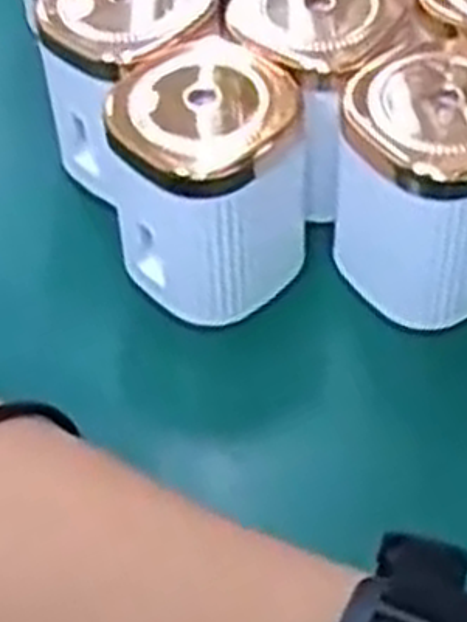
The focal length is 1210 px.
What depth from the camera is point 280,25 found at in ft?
1.258

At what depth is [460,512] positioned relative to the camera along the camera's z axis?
0.421 meters

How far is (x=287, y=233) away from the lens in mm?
394

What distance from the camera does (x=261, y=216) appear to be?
385 millimetres

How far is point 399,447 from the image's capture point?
1.390 feet

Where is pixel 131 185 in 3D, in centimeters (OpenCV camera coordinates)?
(-3.5, -4.3, 41.0)

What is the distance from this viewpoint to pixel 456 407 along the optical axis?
16.39 inches

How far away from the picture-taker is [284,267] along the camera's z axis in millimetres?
397

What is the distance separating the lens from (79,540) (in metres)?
0.292

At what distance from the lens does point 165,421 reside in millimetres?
440

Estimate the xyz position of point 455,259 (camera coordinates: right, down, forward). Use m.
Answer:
(0.070, -0.017, 0.384)

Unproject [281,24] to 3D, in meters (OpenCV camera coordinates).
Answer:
(0.016, -0.093, 0.384)
